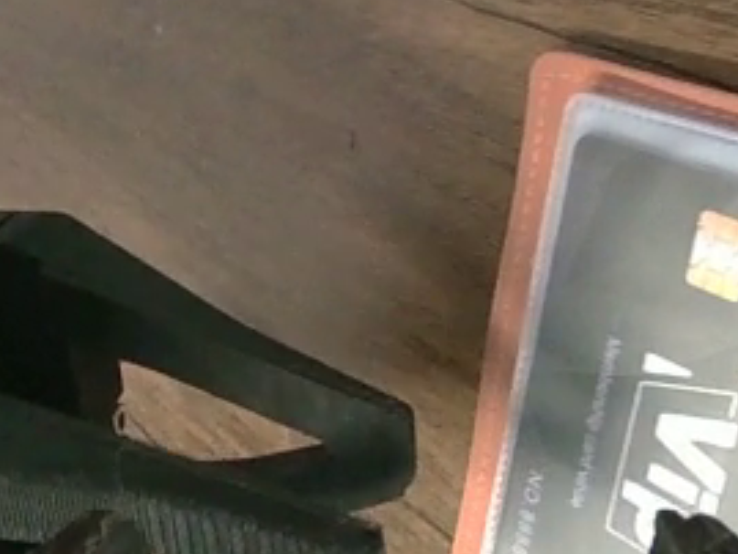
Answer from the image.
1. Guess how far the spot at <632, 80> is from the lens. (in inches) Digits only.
6.3
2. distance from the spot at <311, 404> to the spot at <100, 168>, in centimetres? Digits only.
15.2
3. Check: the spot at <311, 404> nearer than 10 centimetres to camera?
no
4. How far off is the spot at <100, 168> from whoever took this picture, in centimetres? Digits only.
30.3
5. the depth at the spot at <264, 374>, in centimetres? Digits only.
17.7
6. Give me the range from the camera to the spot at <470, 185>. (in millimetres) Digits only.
194
